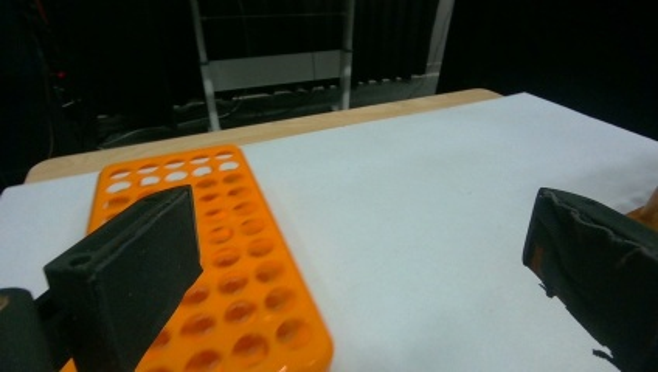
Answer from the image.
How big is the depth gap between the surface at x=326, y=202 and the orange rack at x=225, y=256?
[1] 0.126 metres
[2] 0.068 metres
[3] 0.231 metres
1
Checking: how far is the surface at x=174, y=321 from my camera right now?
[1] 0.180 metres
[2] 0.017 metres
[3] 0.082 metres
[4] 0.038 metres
1
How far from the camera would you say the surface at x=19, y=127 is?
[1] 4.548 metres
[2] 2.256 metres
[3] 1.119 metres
3
